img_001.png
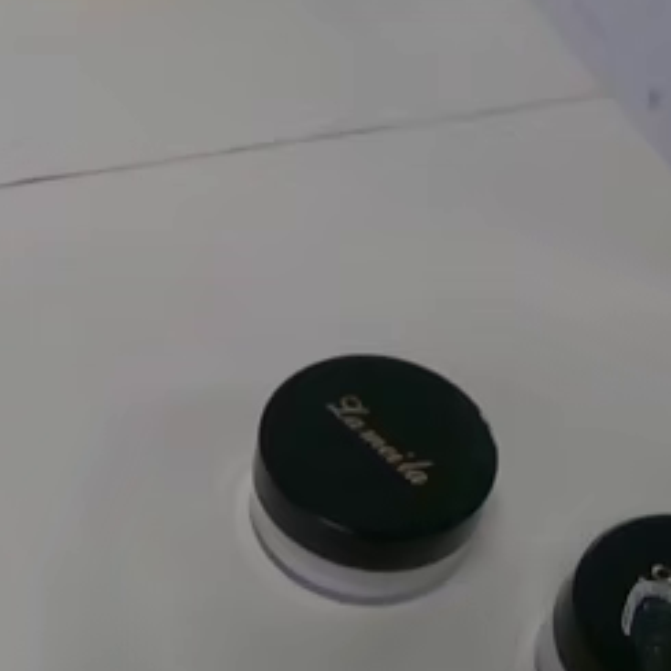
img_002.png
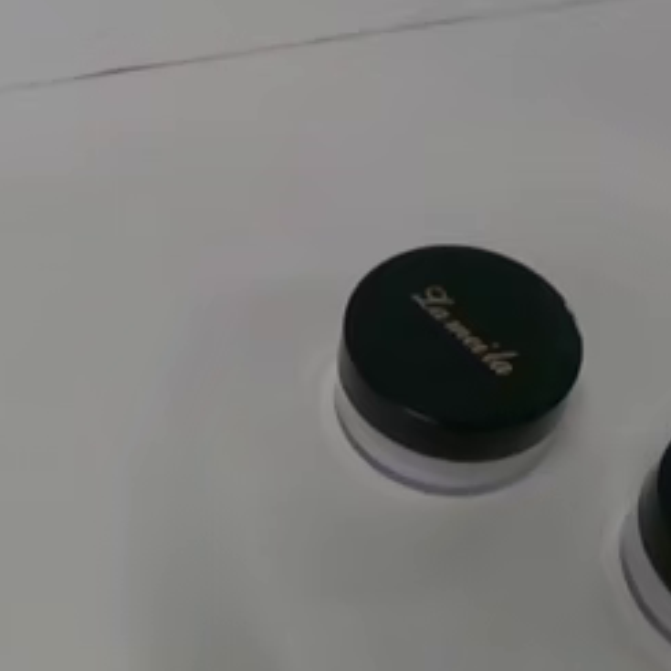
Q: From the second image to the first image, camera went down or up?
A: up
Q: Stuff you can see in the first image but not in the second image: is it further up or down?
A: up
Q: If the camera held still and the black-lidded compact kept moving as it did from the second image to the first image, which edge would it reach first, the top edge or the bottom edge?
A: the bottom edge
